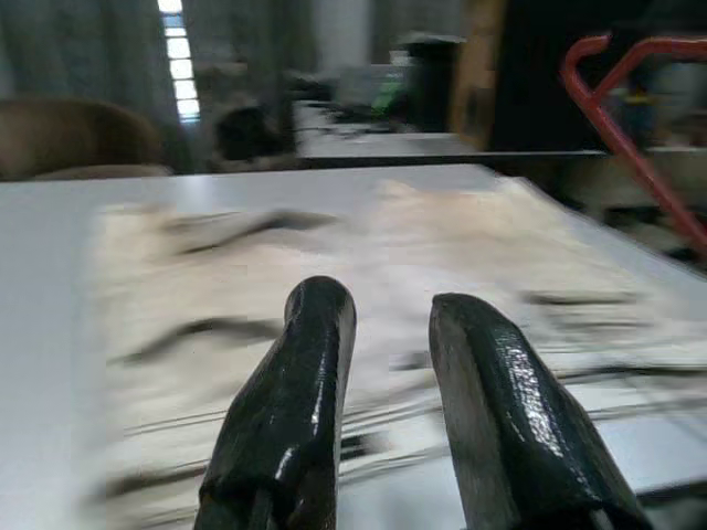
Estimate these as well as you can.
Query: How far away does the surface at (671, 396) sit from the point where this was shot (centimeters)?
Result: Approx. 27.7 centimeters
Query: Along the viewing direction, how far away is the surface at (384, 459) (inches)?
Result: Approx. 9.1 inches
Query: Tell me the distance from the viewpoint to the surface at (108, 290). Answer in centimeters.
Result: Approx. 37.1 centimeters
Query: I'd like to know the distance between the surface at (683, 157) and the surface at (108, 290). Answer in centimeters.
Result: Approx. 99.2 centimeters
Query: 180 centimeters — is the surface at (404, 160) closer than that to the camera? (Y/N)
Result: Y
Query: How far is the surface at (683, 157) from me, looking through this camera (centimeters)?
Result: Approx. 86.3 centimeters
